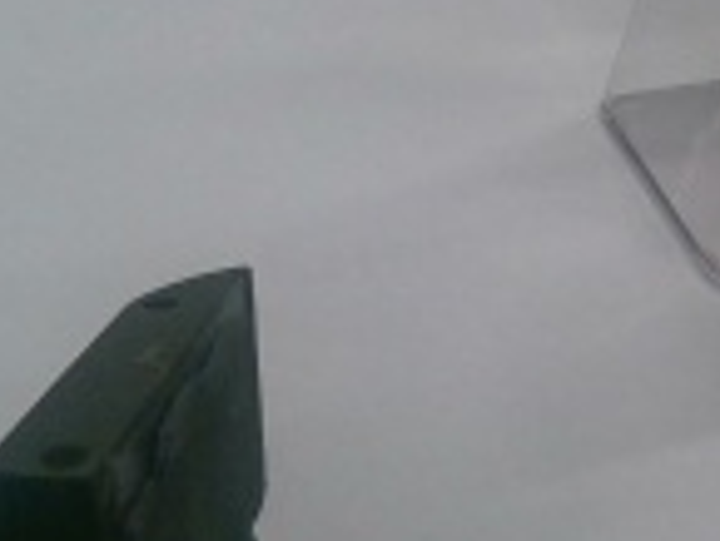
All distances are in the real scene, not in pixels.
Please compute the straight-line distance between the point at (543, 300) and the point at (419, 131).
Approximately 4.9 centimeters.
Please report the distance between the lens and the point at (523, 235).
Approximately 21.1 centimeters.
Estimate the camera's range to the point at (364, 449).
Approximately 17.6 centimeters.
camera distance: the point at (434, 384) less than the point at (538, 171)? (Y/N)
Y.
depth of the point at (419, 131)
Approximately 22.8 centimeters.
How far is the point at (499, 235) to the point at (523, 235)?
Approximately 0.5 centimeters.
From the viewpoint of this shot, is the point at (499, 235) under 28 centimeters away? (Y/N)
Y.
What is the depth value of the point at (543, 300)?
Approximately 20.0 centimeters.
